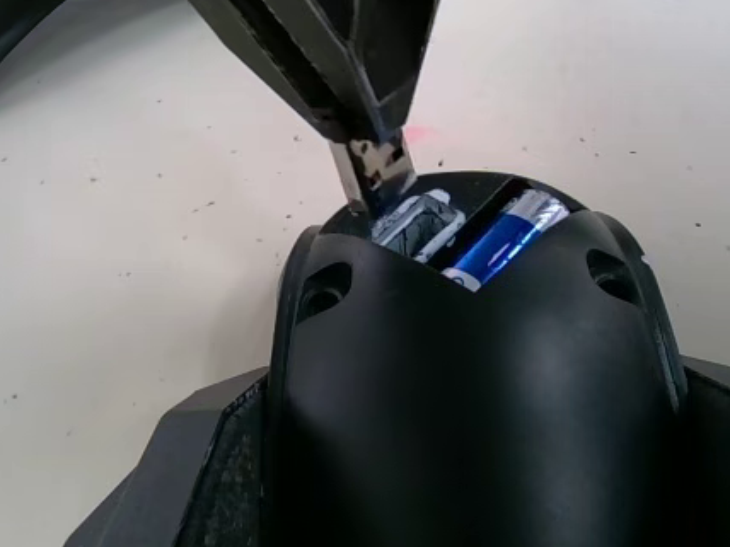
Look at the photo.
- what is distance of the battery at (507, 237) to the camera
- approx. 3.9 in
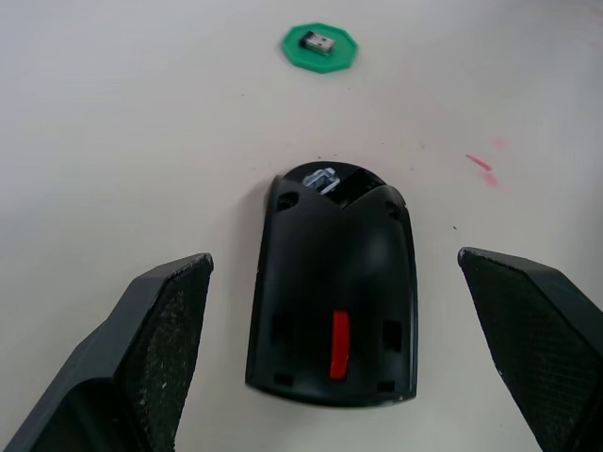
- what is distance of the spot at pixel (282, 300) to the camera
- approx. 5.0 in
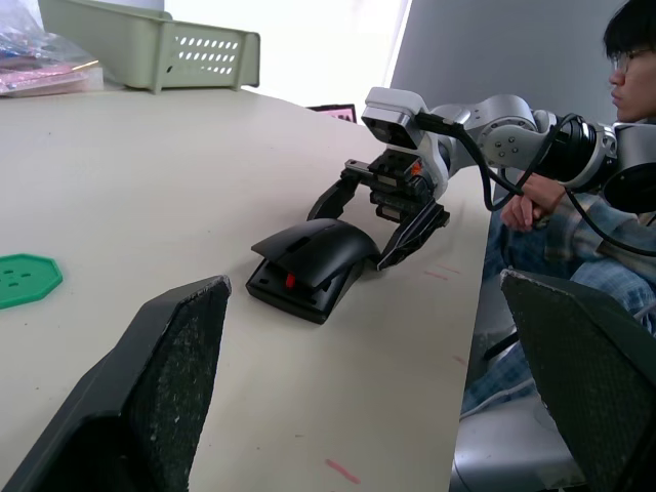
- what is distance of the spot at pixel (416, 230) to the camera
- approx. 12.2 in
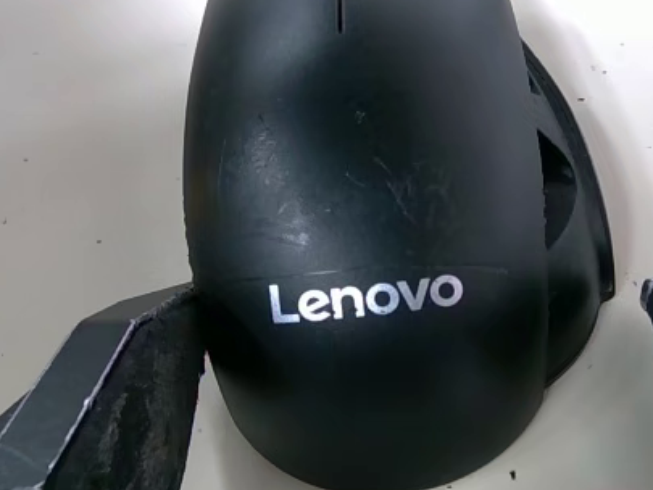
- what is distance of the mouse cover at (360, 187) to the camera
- approx. 3.6 in
